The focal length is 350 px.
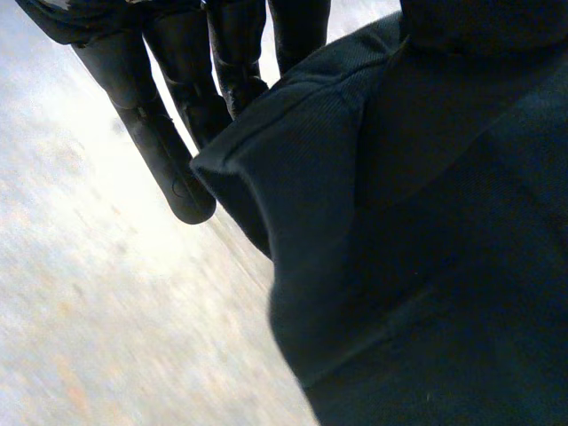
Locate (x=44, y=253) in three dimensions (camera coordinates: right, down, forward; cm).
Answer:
(-45.1, 7.0, 64.9)

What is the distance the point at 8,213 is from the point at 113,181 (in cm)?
20.0

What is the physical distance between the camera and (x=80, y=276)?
2.084 ft

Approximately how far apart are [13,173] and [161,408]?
566 mm

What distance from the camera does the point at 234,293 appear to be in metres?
0.65

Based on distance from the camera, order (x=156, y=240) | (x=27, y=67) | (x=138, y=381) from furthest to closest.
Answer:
1. (x=27, y=67)
2. (x=156, y=240)
3. (x=138, y=381)

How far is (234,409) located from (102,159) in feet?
1.88

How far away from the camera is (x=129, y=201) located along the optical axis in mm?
714

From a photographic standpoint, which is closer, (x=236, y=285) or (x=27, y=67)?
(x=236, y=285)

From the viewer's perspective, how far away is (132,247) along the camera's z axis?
670 mm

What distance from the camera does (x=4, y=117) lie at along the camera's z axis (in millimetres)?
780

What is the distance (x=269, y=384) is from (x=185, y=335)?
0.17 meters

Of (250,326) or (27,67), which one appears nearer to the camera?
(250,326)

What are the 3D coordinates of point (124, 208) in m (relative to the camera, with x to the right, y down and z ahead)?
(-0.326, -0.016, 0.706)

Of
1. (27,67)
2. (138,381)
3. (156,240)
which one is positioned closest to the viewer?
(138,381)

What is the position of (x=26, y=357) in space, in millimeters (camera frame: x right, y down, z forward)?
(-425, 232, 567)

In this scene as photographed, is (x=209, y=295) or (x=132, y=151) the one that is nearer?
(x=209, y=295)

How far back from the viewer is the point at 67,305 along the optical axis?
61.0cm

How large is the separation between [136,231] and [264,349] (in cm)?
33.7

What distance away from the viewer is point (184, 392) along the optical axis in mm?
565

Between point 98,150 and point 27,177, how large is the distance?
14.7 centimetres

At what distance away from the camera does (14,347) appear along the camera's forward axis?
57.2cm

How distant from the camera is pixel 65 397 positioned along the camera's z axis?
547 millimetres
